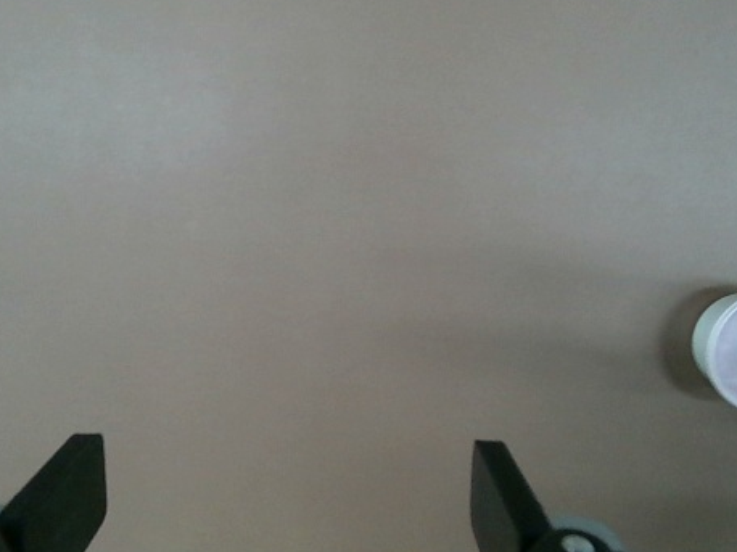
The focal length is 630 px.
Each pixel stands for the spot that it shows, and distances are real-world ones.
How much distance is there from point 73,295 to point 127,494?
218 mm

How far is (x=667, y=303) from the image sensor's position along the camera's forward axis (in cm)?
65.4

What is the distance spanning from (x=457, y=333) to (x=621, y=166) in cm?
23.3

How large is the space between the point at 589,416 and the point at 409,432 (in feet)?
0.615

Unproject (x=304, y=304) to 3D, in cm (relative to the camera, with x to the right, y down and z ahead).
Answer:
(-6.5, 2.9, 63.1)

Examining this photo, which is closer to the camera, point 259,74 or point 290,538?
point 259,74

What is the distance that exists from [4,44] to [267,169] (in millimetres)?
285

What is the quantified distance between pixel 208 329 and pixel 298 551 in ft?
0.844

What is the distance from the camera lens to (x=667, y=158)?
63.0cm

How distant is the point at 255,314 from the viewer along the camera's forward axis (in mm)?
629

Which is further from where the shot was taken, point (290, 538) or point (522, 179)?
point (290, 538)

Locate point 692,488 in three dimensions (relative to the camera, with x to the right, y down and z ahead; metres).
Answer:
(0.340, 0.222, 0.688)

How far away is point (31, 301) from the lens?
613mm

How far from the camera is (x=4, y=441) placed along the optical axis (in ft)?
2.082

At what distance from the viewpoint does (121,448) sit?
64.3cm

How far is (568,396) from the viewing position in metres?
0.664

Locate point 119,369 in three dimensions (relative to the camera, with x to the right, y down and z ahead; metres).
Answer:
(-0.255, 0.096, 0.630)

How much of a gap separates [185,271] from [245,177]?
0.366ft

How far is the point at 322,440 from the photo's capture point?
65.5 centimetres

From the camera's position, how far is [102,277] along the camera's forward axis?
0.614 meters
